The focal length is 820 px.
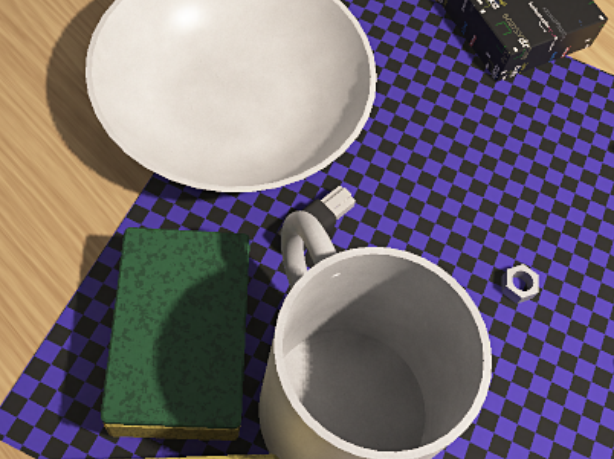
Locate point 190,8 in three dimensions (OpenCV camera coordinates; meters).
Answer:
(-0.065, -0.124, 0.455)

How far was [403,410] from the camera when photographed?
0.380 m

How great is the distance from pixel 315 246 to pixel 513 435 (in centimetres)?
14.1

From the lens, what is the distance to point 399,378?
1.269ft

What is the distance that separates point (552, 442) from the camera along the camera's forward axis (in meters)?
0.386

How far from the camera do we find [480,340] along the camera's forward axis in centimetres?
30.4

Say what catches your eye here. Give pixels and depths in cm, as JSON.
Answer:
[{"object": "mug", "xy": [367, 365], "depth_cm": 38.8}, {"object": "bowl", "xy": [231, 75], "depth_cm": 45.1}]

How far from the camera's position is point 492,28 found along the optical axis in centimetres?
45.8

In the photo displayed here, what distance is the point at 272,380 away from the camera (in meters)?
0.306

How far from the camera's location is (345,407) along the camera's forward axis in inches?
14.89

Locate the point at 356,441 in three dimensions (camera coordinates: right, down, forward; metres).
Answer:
(0.022, 0.094, 0.372)

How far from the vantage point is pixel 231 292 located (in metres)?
0.368
